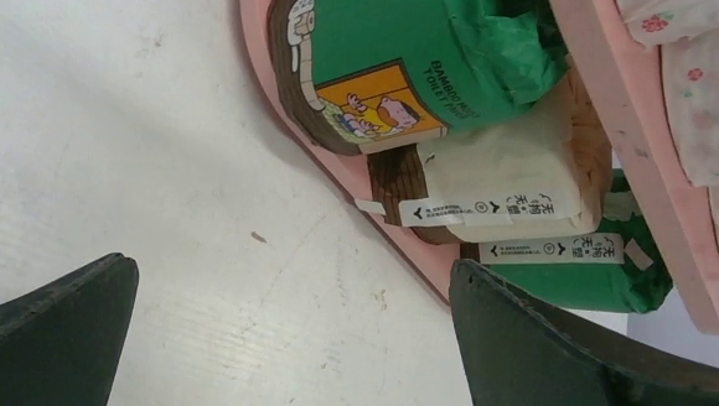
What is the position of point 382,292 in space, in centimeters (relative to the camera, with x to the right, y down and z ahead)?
(1.6, 6.8, 40.9)

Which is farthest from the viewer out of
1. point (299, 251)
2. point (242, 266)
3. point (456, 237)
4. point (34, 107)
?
point (456, 237)

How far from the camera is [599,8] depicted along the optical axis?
0.698 feet

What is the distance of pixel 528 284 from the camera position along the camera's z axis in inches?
16.23

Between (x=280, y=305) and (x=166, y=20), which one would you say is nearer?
(x=166, y=20)

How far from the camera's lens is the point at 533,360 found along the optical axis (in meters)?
0.10

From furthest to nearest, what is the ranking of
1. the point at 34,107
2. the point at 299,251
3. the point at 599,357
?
the point at 299,251 > the point at 34,107 > the point at 599,357

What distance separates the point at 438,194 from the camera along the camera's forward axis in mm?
351

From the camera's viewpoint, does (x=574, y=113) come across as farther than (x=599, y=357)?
Yes

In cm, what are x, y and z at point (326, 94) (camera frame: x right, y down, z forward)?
(-1.8, -5.6, 28.0)

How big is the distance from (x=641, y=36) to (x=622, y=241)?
166mm

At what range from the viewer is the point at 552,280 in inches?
15.67

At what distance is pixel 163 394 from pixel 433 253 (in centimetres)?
22.3

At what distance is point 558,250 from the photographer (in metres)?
0.39

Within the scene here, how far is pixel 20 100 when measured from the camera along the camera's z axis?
0.23 meters

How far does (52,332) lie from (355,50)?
0.652 feet

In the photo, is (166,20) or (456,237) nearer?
(166,20)

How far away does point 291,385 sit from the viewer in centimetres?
33.3

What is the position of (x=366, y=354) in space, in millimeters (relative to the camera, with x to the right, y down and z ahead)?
(4, 110, 389)

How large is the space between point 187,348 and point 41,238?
9.6cm

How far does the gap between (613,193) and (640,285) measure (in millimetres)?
68

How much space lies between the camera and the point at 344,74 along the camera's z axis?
269mm
